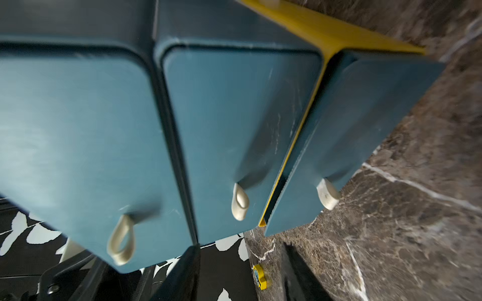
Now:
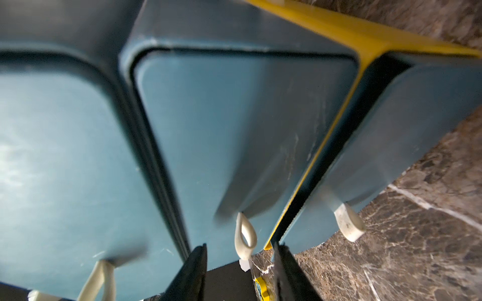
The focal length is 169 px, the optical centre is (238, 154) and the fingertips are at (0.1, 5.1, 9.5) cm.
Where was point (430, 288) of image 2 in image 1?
[395, 248]
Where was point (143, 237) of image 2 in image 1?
[159, 195]
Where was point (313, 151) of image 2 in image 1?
[293, 128]
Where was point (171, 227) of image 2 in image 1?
[180, 190]
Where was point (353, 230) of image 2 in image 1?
[330, 199]
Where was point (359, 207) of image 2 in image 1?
[340, 185]
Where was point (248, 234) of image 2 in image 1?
[242, 199]
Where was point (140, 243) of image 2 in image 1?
[156, 200]
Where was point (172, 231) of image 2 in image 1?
[181, 193]
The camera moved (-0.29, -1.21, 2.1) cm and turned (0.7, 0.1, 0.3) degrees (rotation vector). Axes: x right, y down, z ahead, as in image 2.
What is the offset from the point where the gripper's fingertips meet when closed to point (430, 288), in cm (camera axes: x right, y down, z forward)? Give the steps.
Same point in image 1: (395, 248)
Lens distortion: small
Corrected for the turn = (395, 248) rotated by (-0.7, -0.1, -0.3) degrees = (396, 250)
Disparity in y = 250 - 288 = -38 px
Pixels from centre = 250 - 154 = 96 px
Depth = (focal length * move down - pixels from centre * move ahead) / disparity = (169 * (-1.21) - 96 * 2.1) / (-38) = (-204.49 - 201.6) / (-38) = -406.09 / (-38) = 10.7 cm
Right of the camera: about 12.2 cm
Down from the camera: about 7.9 cm
From the fingertips = (right, down, depth) - fingertips = (12.2, 7.9, 10.7) - (0.1, 5.1, 9.5) = (12.1, 2.8, 1.2) cm
Would closing now pinch that exact spot? no
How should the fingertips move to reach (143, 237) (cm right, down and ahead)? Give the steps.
Same point in image 1: (159, 195)
Lens distortion: small
Corrected for the turn = (159, 195) rotated by (-0.7, -0.1, -0.3) degrees = (159, 198)
Disparity in y = 198 - 237 = -39 px
Pixels from centre = 198 - 154 = 44 px
Depth = (focal length * move down - pixels from centre * move ahead) / disparity = (169 * (-1.21) - 44 * 2.1) / (-39) = (-204.49 - 92.4) / (-39) = -296.89 / (-39) = 7.6 cm
Right of the camera: about -4.3 cm
Down from the camera: about 3.5 cm
From the fingertips = (right, down, depth) - fingertips = (-4.3, 3.5, 7.6) - (0.1, 5.1, 9.5) = (-4.4, -1.6, -1.9) cm
Would closing now pinch that exact spot? no
